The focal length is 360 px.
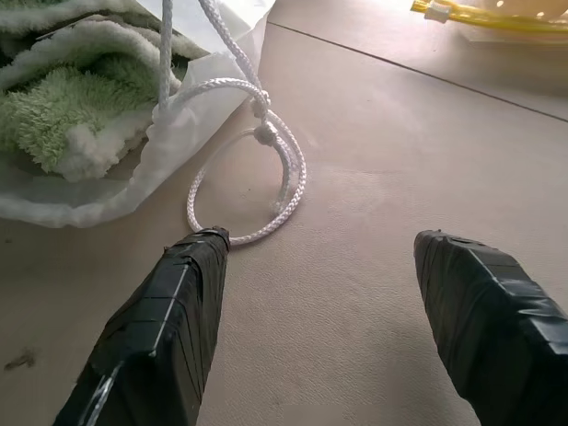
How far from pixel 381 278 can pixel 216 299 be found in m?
0.054

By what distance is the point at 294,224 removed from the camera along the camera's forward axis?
0.133 m

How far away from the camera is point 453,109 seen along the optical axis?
6.88 inches

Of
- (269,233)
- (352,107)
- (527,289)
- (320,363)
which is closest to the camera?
(527,289)

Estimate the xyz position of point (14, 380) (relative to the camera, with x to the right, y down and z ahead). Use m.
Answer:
(-0.076, 0.047, 0.101)

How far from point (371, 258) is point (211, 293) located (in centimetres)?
6.0

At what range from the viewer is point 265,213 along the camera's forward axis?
0.454 ft

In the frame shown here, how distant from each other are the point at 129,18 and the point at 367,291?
134mm

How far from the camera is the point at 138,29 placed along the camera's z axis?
0.450ft

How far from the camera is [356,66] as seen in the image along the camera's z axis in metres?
0.210

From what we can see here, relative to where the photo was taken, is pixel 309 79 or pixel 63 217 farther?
pixel 309 79

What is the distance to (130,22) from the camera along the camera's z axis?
14.1 cm

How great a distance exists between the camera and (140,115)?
14.0 cm

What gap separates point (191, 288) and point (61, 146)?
85mm

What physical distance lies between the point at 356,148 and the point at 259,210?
5.4cm

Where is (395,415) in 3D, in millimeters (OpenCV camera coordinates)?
(27, 49, 87)

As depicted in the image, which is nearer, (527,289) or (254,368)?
(527,289)

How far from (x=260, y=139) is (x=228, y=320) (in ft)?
0.246

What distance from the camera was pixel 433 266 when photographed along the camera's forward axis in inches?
3.72

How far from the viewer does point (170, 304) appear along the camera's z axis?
0.061 m

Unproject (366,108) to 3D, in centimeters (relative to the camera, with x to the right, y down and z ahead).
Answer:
(4.1, -5.2, 18.1)

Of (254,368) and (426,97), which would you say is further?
(426,97)

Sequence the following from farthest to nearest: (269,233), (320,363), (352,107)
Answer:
(352,107), (269,233), (320,363)
